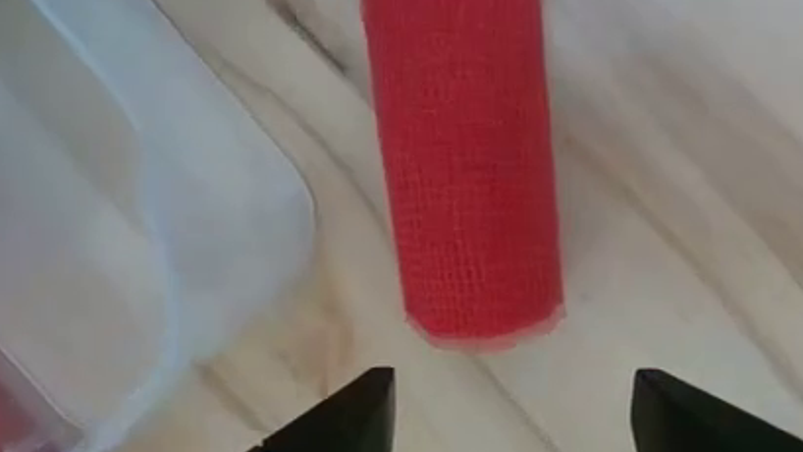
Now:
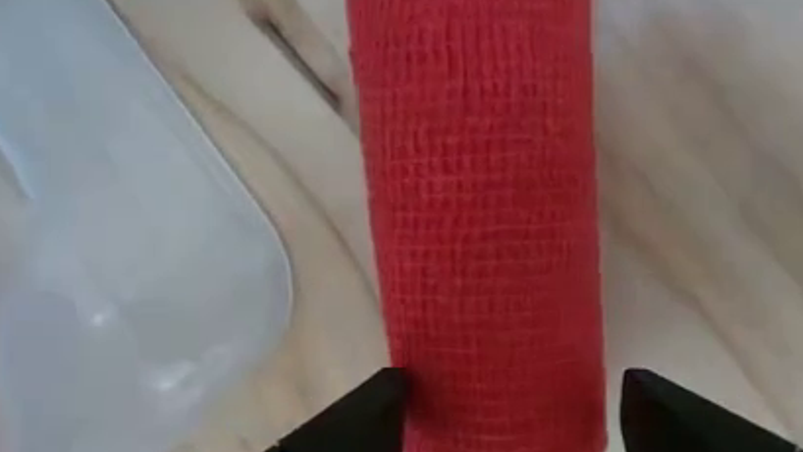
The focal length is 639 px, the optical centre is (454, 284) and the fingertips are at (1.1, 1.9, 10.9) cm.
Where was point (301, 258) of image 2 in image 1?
[323, 201]
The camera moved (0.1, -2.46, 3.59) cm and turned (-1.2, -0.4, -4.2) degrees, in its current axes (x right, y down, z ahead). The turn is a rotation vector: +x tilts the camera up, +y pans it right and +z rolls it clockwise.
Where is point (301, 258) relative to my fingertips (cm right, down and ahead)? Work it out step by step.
Match in image 1: (323, 201)
Lens distortion: small
Corrected for the turn = (323, 201) rotated by (1.2, 0.4, 4.2) degrees = (334, 178)
Shift in y = 178 - 258 = -80 px
Pixels from centre = 178 - 284 = -106 px
Depth = (focal length · move down - pixels from centre · move ahead) / shift = (639 · (-2.46) - (-106) · 3.59) / (-80) = (-1571.94 - (-380.54)) / (-80) = -1191.4 / (-80) = 14.9 cm
Right of the camera = (x - centre x) · depth / focal length = (301 - 454) · 14.9 / 639 = -3.6 cm
Down from the camera = (y - centre y) · depth / focal length = (258 - 284) · 14.9 / 639 = -0.6 cm
From the fingertips = (right, down, depth) - fingertips = (-3.6, -0.6, 14.9) - (1.1, 1.9, 10.9) = (-4.7, -2.5, 4.0) cm
Between the fingers? no
